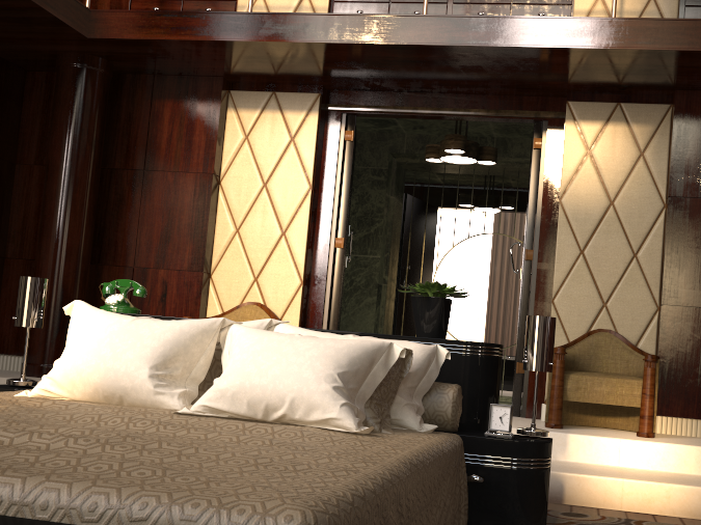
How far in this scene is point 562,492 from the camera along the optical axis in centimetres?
396

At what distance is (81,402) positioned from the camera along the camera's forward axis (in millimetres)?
2642

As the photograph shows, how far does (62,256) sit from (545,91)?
2996mm

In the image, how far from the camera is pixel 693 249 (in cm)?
498

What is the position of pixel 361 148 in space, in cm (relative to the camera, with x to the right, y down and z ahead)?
(9, -89, 728)

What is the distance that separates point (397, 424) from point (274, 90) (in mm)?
3534

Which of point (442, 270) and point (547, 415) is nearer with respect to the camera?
point (547, 415)

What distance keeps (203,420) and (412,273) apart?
521 centimetres

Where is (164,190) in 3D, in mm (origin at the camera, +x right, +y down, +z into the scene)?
(-1145, -445, 5789)

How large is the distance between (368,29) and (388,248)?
2638mm

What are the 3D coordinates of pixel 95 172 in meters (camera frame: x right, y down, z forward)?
(-1.53, -0.54, 5.65)

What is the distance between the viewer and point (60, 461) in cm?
151

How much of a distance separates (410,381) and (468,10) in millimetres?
3400

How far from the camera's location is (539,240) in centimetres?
542

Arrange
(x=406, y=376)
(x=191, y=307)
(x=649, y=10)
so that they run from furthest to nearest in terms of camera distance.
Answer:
(x=191, y=307) > (x=649, y=10) > (x=406, y=376)

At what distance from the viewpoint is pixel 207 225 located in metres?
5.70

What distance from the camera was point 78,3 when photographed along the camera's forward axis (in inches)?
204

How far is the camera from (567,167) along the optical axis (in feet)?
17.4

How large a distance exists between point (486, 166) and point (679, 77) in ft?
7.92

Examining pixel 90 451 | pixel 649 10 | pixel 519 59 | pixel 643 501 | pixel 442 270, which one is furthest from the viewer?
pixel 442 270

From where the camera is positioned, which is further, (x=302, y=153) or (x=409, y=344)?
(x=302, y=153)

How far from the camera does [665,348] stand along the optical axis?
4.97 metres

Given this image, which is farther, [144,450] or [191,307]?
[191,307]
